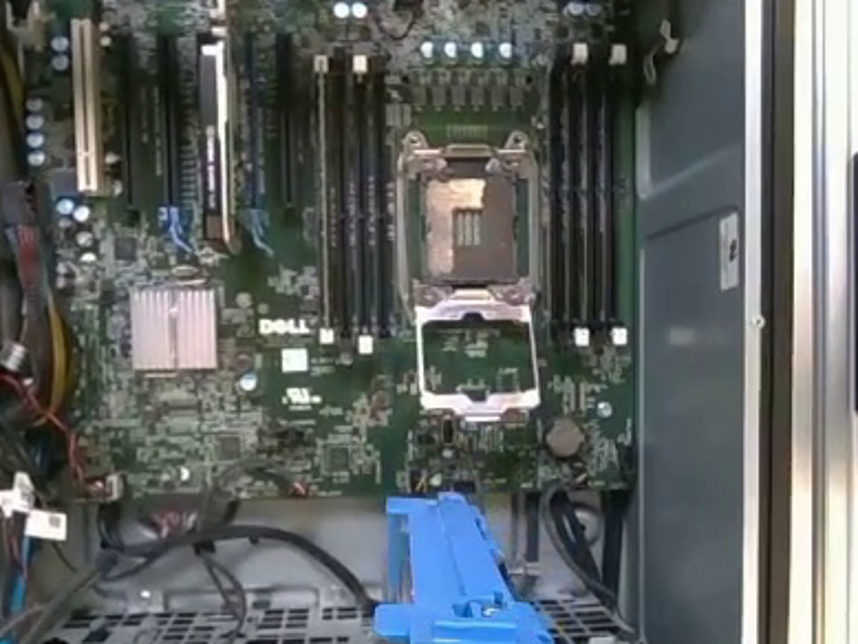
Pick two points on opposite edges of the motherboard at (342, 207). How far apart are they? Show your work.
Physical span ≈ 30.9 cm
Edge pixels: (49, 214), (631, 201)
Span in pixels = sqrt((631 - 49)^2 + (214 - 201)^2) = 582 px
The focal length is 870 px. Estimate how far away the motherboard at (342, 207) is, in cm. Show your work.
Distance = focal length * physical span / span in pixels = 870 * 30.9 / 582 = 46.2 cm
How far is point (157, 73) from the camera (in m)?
0.447
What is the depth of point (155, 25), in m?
0.447
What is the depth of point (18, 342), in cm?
45.1
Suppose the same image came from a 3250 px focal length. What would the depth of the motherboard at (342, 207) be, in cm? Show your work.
Distance = focal length * physical span / span in pixels = 3250 * 30.9 / 582 = 172.6 cm
